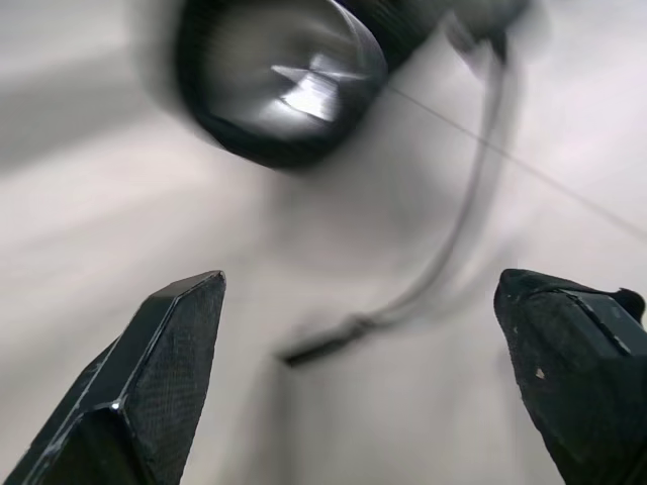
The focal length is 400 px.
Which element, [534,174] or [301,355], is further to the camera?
[534,174]

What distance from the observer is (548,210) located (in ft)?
0.626

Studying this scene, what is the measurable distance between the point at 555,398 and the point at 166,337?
7.3 cm

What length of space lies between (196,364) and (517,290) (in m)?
0.072

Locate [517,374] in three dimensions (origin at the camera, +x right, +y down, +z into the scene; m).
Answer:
(0.045, 0.030, 0.089)

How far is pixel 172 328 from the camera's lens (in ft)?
0.232

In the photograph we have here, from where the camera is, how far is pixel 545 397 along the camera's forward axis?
77mm

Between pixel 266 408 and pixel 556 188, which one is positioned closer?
pixel 266 408

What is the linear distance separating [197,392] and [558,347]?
7.1 cm

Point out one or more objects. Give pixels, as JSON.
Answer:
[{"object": "thin drawstring cord", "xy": [455, 243]}, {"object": "shiny metal cup", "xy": [287, 75]}]

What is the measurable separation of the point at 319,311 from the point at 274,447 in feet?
0.159

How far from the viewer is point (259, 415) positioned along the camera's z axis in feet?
0.385

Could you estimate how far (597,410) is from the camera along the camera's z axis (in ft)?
0.210

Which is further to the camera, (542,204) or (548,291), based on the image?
(542,204)

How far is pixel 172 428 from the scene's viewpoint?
6.8 centimetres

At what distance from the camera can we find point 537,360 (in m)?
0.080

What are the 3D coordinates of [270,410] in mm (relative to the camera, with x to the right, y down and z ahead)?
(-15, 51, 119)

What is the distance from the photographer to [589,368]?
0.213 feet
